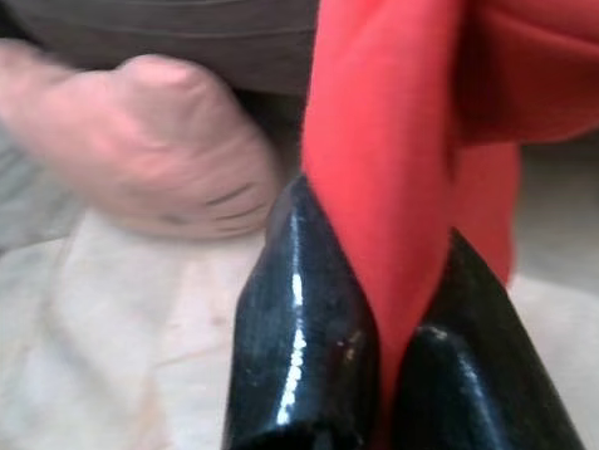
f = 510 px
What's the depth to the spot at (48, 263)?
[a] 165cm
[b] 91cm
Answer:
[b] 91cm
Along the viewing direction, how far away is the spot at (65, 244)?
[a] 91cm
[b] 48cm
Answer:
[a] 91cm
I'd like to know the distance between the spot at (392, 365) and the spot at (50, 206).
[a] 66cm
[b] 101cm
Answer:
[b] 101cm
In this image, is the spot at (113, 120) over 100cm away from the camera?
[a] Yes
[b] No
Answer:
[b] No
Which is farther from the spot the photo was taken from, the spot at (119, 65) or the spot at (106, 252)?
[a] the spot at (119, 65)
[b] the spot at (106, 252)
Answer:
[b] the spot at (106, 252)
What's the spatial distance between the spot at (113, 120) and the spot at (119, 65)?
[a] 6cm
[b] 3cm
[c] 4cm
[d] 2cm
Answer:
[a] 6cm
